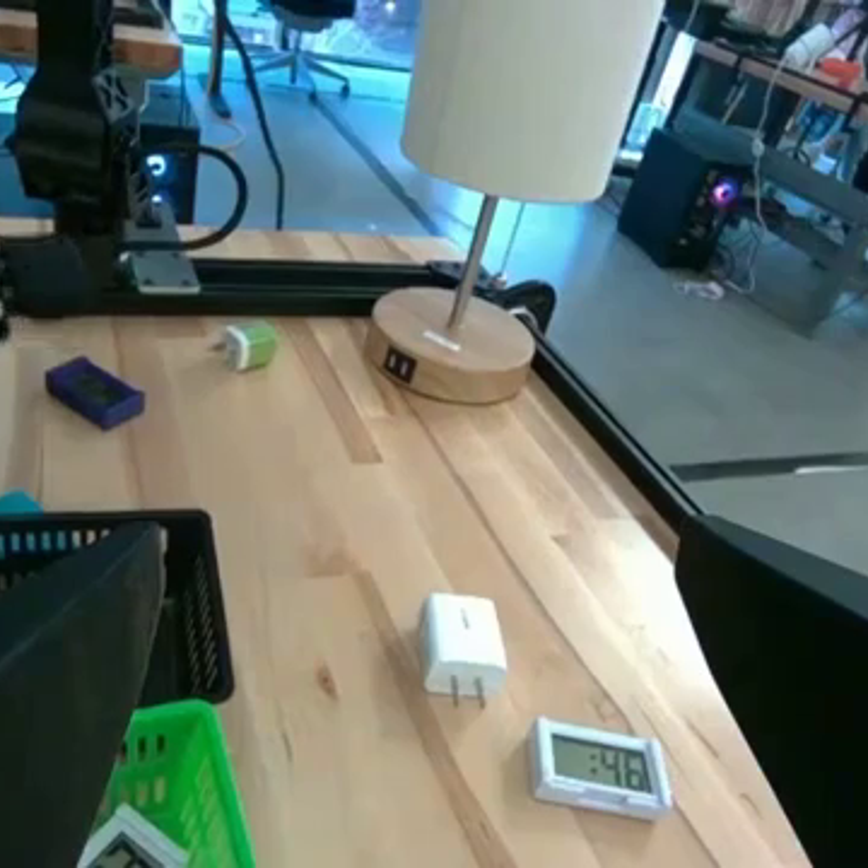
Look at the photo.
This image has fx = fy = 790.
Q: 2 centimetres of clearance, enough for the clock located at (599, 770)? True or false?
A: False
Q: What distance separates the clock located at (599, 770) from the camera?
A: Around 36.3 centimetres
